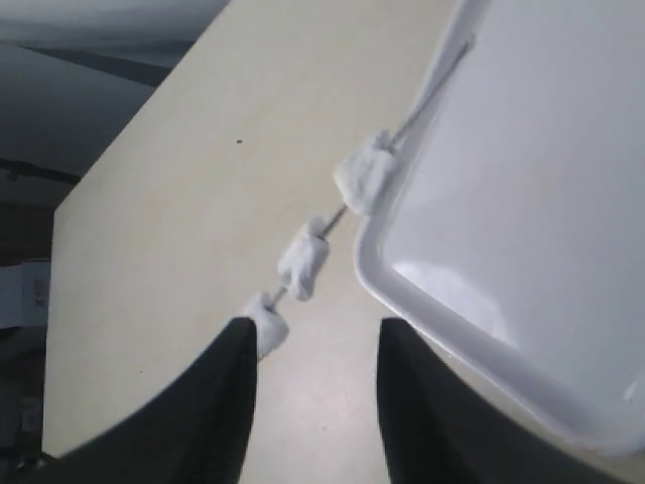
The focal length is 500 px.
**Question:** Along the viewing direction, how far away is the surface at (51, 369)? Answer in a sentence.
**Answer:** Measured from the camera, the surface at (51, 369) is 89.5 cm away.

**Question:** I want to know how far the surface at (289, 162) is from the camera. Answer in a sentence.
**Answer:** The surface at (289, 162) lies at roughly 43.1 cm from the camera.

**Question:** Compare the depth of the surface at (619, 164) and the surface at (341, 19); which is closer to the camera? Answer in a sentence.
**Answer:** Between the surface at (619, 164) and the surface at (341, 19), the one closer to the camera is the surface at (619, 164).

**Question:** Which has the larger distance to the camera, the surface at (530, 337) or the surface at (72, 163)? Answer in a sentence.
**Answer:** Seen from the camera, of the surface at (530, 337) and the surface at (72, 163) the further one is the surface at (72, 163).

